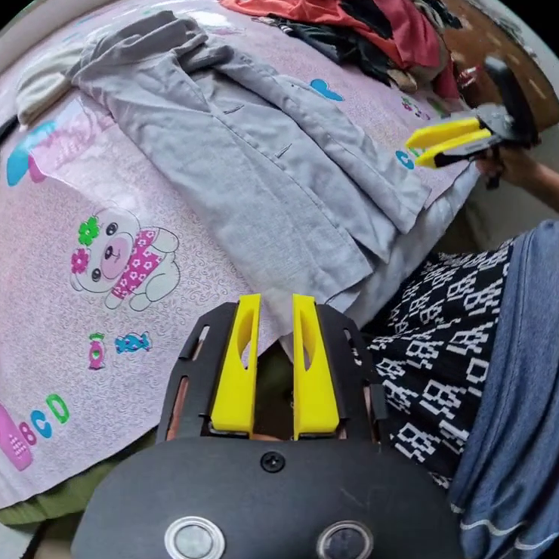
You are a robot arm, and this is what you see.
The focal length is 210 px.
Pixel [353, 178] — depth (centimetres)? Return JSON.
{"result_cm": 22.6}
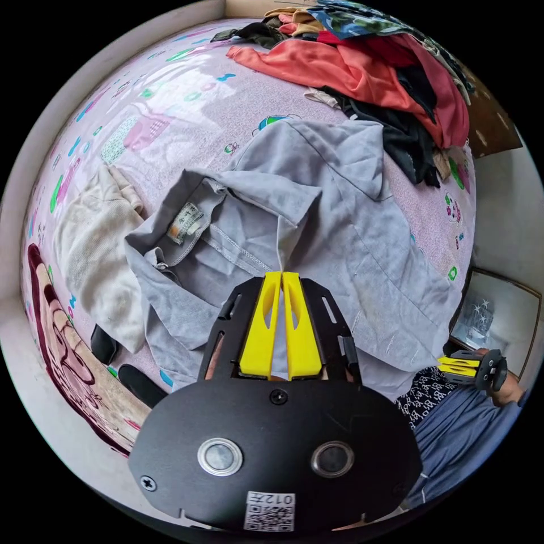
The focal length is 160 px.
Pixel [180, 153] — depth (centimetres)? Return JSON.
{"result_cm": 18.4}
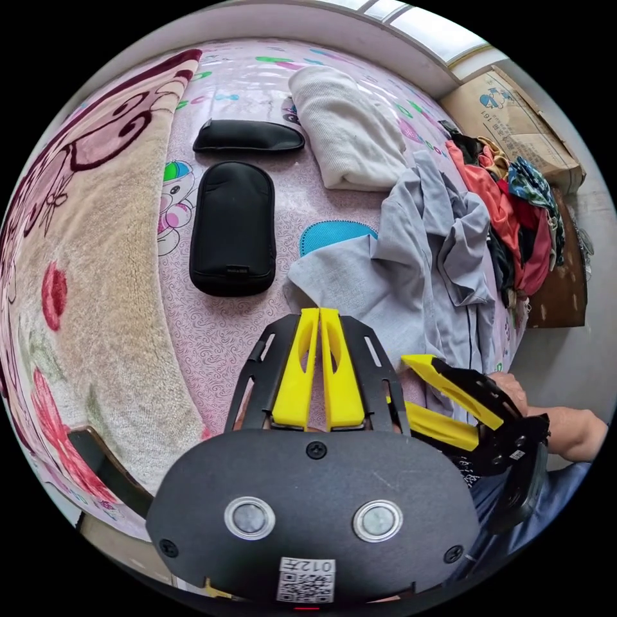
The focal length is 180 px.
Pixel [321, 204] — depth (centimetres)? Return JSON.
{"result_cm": 18.9}
